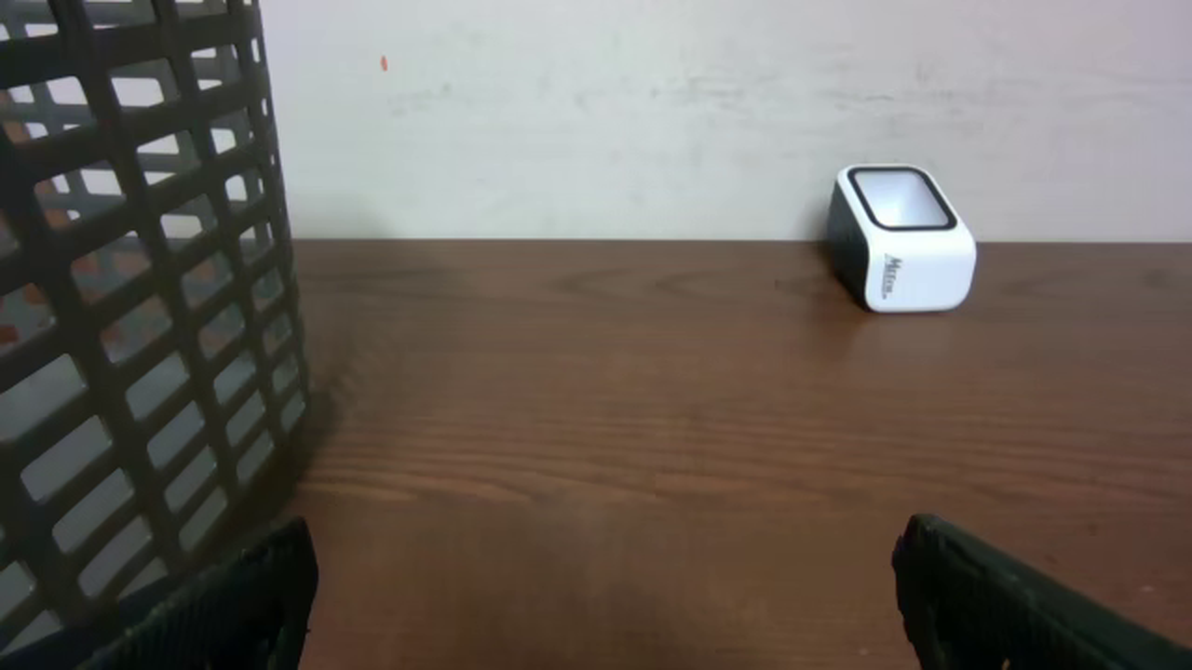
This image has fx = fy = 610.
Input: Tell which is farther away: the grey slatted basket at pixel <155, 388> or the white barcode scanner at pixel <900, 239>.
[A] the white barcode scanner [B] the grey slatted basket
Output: [A] the white barcode scanner
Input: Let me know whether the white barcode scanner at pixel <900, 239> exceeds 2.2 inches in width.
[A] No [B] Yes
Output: [B] Yes
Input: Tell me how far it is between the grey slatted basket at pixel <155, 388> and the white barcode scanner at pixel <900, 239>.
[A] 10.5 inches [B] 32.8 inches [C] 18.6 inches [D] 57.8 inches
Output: [C] 18.6 inches
